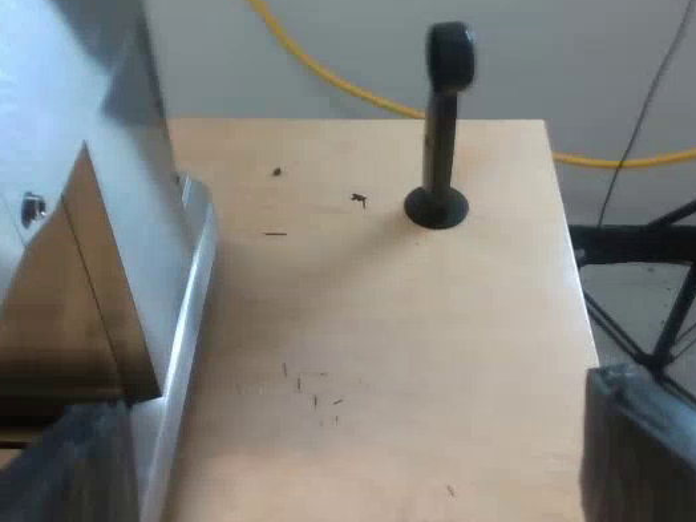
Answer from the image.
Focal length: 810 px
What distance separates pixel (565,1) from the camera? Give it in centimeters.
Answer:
~101.8 cm
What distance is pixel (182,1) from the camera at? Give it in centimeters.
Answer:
~107.2 cm
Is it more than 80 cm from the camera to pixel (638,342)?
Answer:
Yes
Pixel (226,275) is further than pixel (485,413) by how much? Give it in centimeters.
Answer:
~8.1 cm
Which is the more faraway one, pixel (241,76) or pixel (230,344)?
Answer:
Pixel (241,76)
